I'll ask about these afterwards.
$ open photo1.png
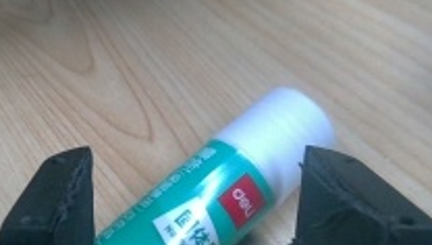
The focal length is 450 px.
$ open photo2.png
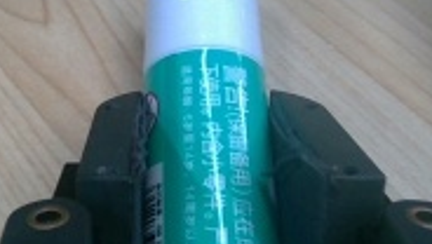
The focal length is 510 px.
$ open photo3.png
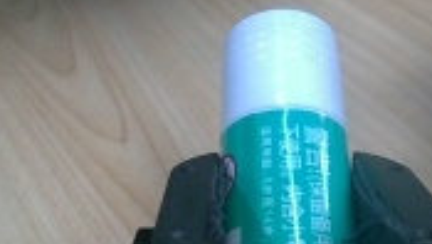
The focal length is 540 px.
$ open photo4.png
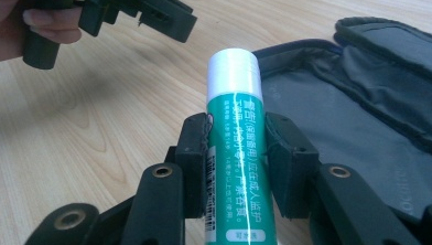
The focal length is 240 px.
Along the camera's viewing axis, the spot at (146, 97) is 24.5 cm out.
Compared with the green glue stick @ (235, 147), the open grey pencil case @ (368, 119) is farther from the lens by 10.3 cm.
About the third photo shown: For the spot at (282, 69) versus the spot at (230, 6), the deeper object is the spot at (230, 6).
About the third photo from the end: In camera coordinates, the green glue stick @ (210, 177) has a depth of 8.3 cm.
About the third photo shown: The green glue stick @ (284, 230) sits 8.4 cm from the camera.
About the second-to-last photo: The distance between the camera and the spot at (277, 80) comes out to 10.4 cm.
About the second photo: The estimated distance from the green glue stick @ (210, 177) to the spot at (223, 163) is 0.3 cm.
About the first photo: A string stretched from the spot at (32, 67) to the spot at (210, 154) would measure 9.0 cm.
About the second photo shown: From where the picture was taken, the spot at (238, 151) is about 8.6 cm away.
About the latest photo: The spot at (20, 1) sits 17.9 cm from the camera.
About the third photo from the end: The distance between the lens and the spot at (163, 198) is 8.3 cm.
